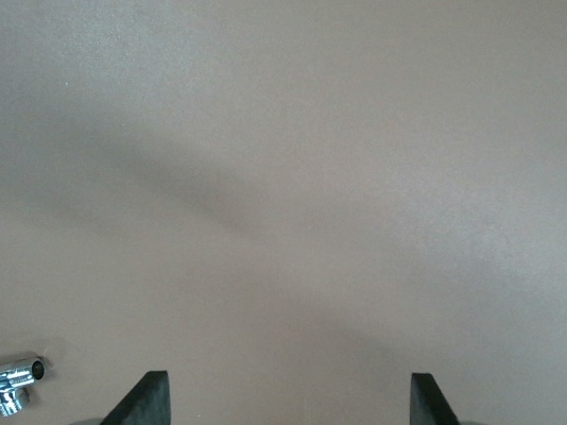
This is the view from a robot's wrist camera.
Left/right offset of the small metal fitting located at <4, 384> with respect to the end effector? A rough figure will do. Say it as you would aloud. twenty-two centimetres to the left
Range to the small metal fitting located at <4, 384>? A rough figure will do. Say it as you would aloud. thirty centimetres
